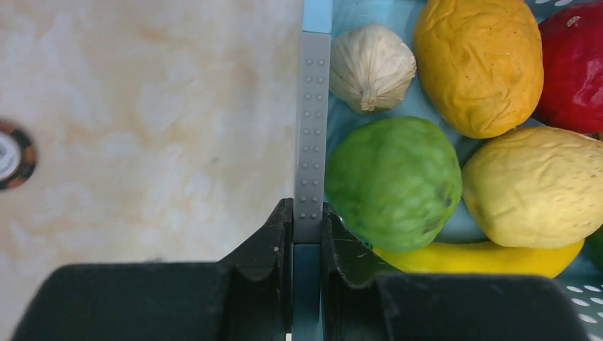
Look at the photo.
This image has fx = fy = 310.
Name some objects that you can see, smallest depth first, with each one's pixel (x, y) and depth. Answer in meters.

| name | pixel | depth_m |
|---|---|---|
| green fruit | [395, 183] | 0.136 |
| yellow potato | [538, 187] | 0.146 |
| garlic bulb | [372, 69] | 0.150 |
| red apple | [572, 98] | 0.161 |

